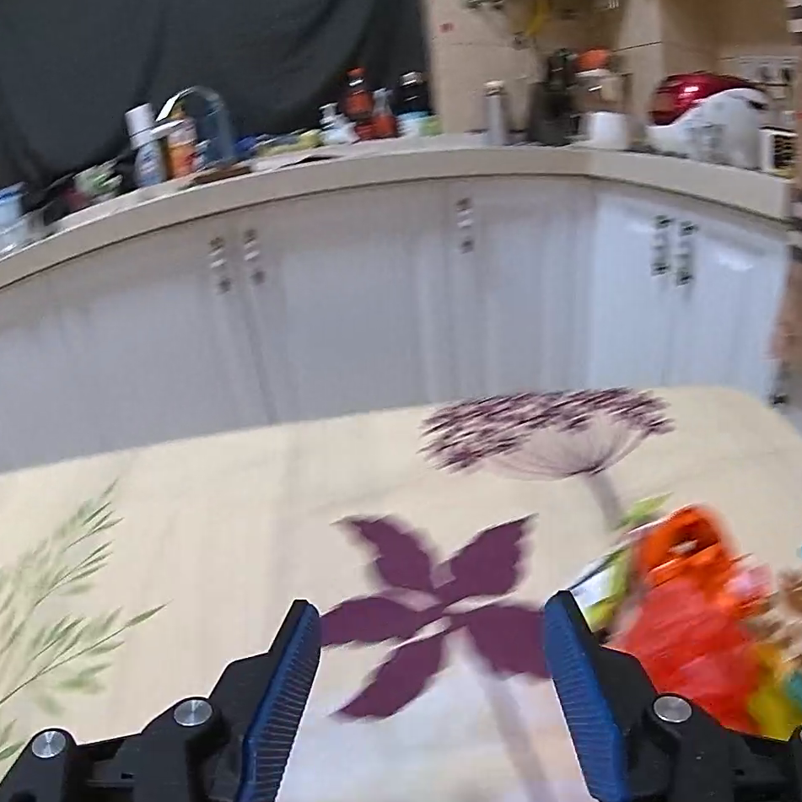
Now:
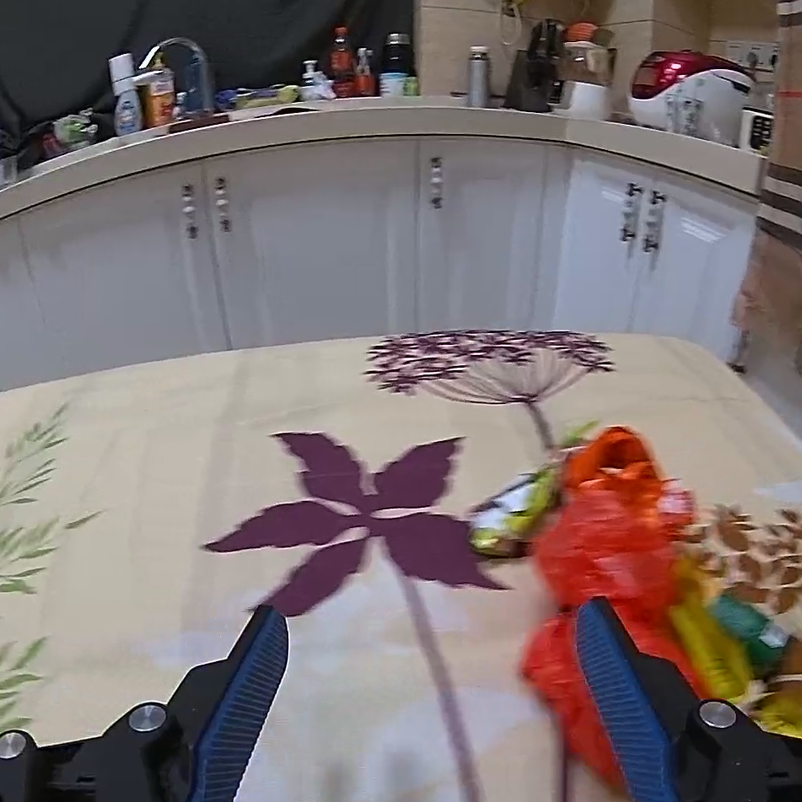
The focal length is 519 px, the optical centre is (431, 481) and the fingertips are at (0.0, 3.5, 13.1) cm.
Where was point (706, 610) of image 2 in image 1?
[779, 691]
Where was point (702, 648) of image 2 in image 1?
[779, 730]
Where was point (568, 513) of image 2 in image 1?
[646, 600]
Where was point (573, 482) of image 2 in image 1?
[647, 566]
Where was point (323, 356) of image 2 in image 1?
[379, 429]
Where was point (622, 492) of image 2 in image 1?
[696, 577]
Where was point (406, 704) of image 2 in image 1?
[494, 800]
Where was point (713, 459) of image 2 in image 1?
[774, 520]
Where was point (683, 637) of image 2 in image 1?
[760, 721]
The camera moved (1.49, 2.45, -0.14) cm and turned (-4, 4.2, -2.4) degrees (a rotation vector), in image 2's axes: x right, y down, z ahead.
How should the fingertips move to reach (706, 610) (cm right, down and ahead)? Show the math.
Match in image 1: (779, 691)
Lens distortion: too large to triangulate
Depth: about 15.2 cm
Right of the camera: about 9.2 cm
Down from the camera: about 4.3 cm
Offset = (right, down, depth) - fingertips = (9.2, 4.3, 15.2) - (0.0, 3.5, 13.1) = (9.2, 0.8, 2.1) cm
If I closed now, would that point be between the fingertips? no
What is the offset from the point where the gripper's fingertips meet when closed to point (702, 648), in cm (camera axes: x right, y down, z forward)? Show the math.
Match in image 1: (779, 730)
Lens distortion: too large to triangulate
Depth: about 14.1 cm
Right of the camera: about 8.6 cm
Down from the camera: about 5.3 cm
Offset = (right, down, depth) - fingertips = (8.6, 5.3, 14.1) - (0.0, 3.5, 13.1) = (8.6, 1.8, 1.0) cm
If I closed now, would that point be between the fingertips? no
